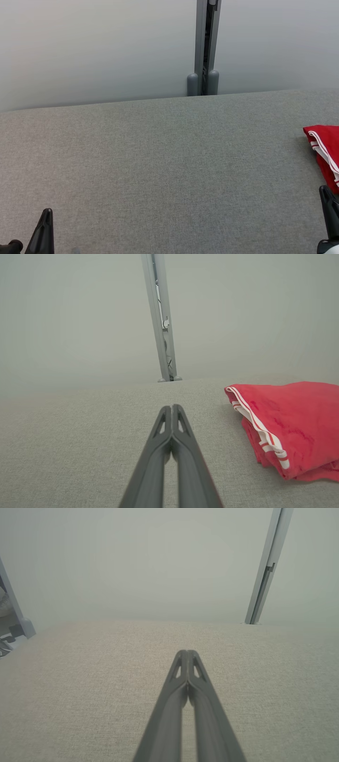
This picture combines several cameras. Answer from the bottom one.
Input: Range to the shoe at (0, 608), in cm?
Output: It's roughly 132.7 cm from the lens.
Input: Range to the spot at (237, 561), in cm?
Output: Estimated at 65.8 cm.
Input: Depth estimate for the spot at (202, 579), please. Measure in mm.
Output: The camera is 696 mm from the spot at (202, 579).
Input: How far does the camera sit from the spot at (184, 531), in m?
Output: I'd estimate 0.623 m.
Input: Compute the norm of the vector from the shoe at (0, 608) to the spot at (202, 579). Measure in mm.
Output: Estimated: 1490 mm.
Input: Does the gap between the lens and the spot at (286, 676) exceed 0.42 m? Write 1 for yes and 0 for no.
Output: 0
